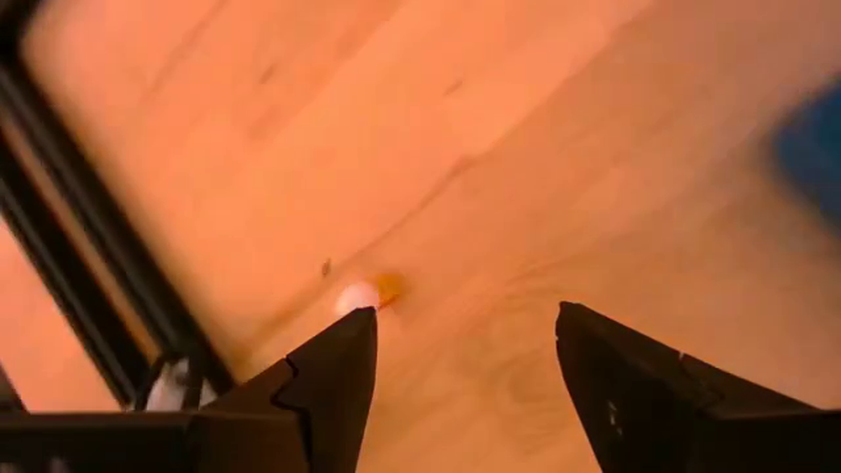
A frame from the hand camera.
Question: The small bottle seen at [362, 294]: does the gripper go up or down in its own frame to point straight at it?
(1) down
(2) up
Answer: (1) down

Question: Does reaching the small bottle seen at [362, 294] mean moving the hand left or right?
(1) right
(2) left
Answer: (2) left

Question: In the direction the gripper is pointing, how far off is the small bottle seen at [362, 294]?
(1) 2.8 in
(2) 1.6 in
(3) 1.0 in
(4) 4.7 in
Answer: (4) 4.7 in

